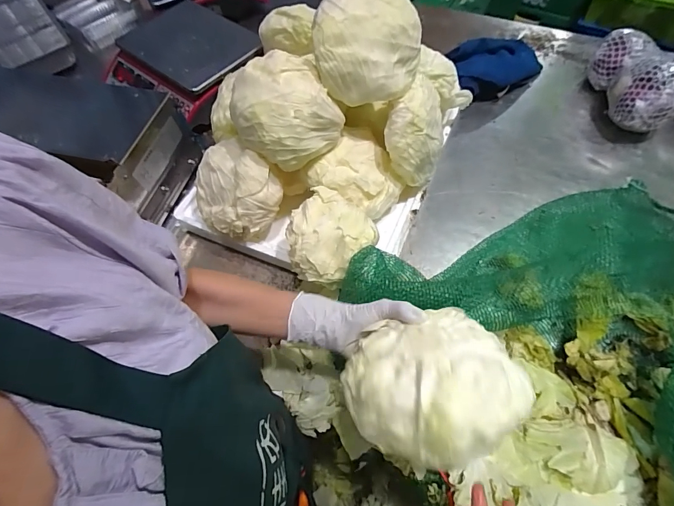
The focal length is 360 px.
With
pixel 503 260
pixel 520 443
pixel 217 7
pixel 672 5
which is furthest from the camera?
pixel 672 5

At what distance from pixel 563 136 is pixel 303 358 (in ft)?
2.31

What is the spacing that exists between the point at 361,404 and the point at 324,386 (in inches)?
8.64

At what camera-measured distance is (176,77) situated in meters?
0.76

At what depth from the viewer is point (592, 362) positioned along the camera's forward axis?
1.710 feet

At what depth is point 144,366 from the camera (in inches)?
9.11

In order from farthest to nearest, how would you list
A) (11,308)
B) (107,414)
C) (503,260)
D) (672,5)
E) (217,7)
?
(672,5), (217,7), (503,260), (107,414), (11,308)

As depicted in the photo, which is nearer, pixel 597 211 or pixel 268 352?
pixel 268 352

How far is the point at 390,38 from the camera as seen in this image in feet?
1.70

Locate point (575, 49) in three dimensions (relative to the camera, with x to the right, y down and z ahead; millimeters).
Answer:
(590, -504, 906)

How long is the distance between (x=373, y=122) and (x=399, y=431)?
0.56 meters

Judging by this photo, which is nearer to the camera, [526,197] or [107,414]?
[107,414]

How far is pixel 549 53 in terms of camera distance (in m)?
0.91

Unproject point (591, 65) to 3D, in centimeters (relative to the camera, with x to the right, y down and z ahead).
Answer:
(57.3, -42.2, 82.4)

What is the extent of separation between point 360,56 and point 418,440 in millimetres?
488

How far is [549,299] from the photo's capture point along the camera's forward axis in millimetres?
506

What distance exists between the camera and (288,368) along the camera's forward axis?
0.55 meters

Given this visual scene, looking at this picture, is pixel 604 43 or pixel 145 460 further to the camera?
pixel 604 43

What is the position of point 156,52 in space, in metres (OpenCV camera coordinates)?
(-0.400, -0.443, 0.811)

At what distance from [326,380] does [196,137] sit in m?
0.56

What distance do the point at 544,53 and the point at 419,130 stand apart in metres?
0.60

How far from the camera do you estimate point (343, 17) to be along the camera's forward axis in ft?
1.67

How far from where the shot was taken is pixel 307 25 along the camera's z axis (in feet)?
2.28
